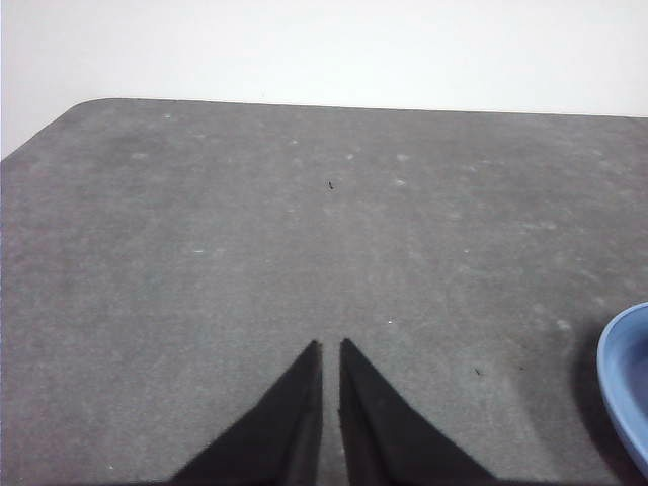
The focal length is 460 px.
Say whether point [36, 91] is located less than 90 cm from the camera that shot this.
yes
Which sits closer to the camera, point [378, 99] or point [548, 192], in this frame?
point [548, 192]
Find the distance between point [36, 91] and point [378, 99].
around 50.1 cm
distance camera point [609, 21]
around 68.0 cm
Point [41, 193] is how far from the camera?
around 43.0 cm
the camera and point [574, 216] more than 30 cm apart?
yes
